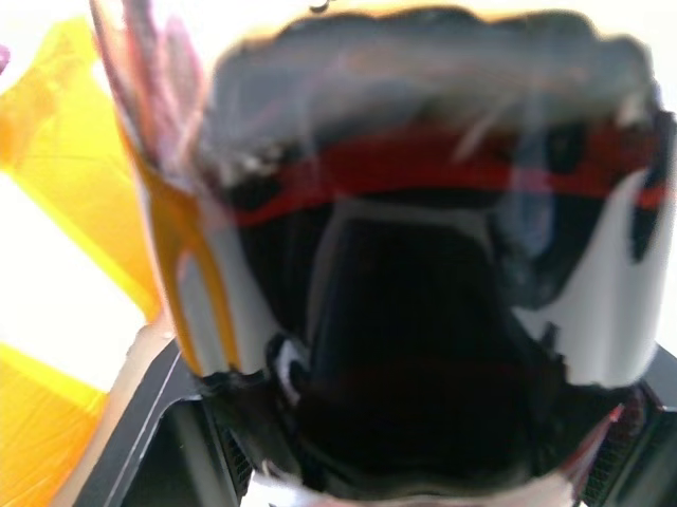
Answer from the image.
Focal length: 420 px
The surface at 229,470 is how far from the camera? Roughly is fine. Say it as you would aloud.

Three inches.

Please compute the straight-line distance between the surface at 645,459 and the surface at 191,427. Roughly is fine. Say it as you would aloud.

Three inches.

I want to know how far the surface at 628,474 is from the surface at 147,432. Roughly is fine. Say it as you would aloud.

Three inches.

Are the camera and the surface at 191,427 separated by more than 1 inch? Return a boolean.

True

